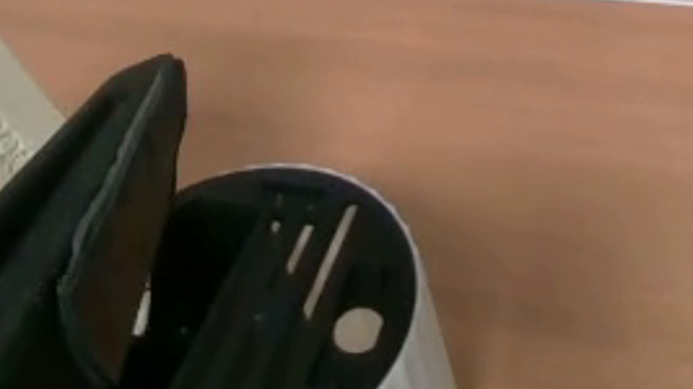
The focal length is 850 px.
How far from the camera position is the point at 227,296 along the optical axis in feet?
1.223

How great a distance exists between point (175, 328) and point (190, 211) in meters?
0.055

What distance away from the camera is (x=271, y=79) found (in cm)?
81.1

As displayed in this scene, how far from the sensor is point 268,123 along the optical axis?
76.5 centimetres

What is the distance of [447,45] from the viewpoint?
0.790m

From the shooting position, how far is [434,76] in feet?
2.520

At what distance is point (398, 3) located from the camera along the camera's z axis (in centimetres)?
83.4

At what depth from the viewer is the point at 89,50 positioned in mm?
901

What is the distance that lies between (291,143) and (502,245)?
8.42 inches

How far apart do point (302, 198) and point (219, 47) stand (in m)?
0.496

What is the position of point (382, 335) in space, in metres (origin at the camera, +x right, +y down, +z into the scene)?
(0.015, 0.055, 0.344)

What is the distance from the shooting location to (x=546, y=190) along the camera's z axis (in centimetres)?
64.7

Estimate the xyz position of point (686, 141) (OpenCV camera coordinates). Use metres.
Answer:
(0.271, -0.041, 0.653)

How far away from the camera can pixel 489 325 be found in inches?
22.64

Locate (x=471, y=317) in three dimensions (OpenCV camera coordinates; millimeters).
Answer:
(85, 83, 580)
